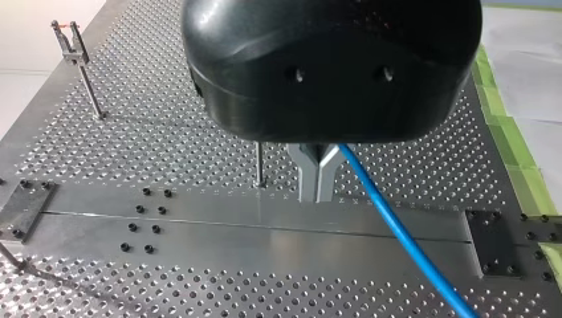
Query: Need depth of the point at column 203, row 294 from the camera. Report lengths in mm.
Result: 472 mm.
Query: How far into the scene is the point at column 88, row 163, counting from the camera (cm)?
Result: 60.6 cm.
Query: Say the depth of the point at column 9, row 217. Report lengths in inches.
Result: 21.0 in.
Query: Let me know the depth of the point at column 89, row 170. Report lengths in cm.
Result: 59.6 cm.
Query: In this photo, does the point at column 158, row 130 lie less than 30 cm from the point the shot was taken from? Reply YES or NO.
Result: NO.
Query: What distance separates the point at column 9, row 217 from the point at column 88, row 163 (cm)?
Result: 12.4 cm.
